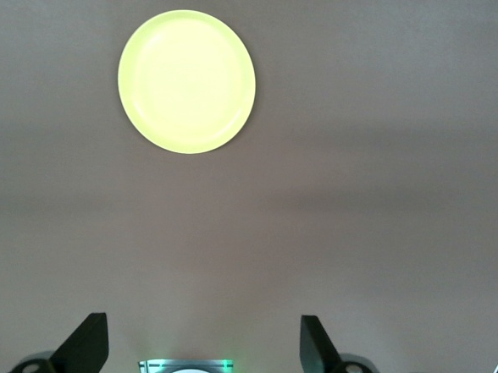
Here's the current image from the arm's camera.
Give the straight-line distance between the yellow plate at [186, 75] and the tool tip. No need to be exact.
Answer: 37 centimetres.
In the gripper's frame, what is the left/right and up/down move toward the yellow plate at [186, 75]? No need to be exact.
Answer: Left by 4 centimetres, up by 20 centimetres.
